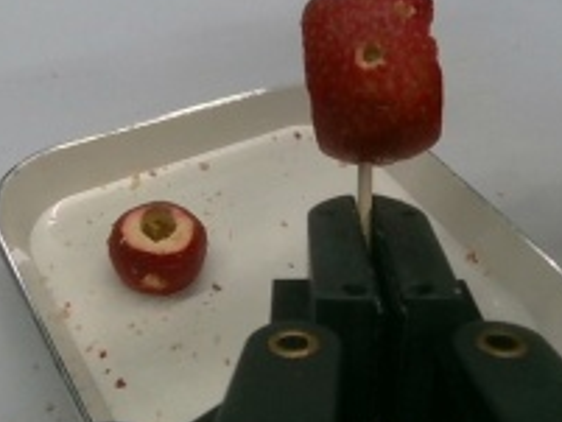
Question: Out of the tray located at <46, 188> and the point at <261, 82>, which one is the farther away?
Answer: point at <261, 82>

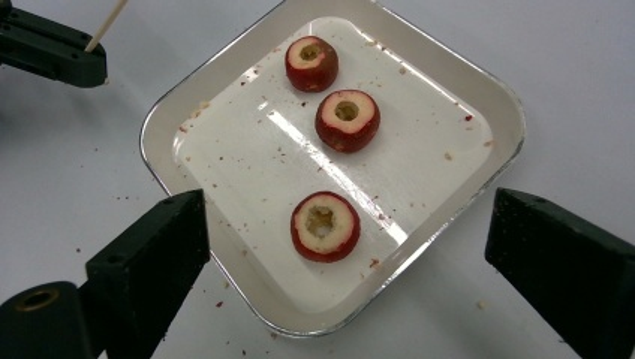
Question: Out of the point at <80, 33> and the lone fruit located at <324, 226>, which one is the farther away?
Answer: point at <80, 33>

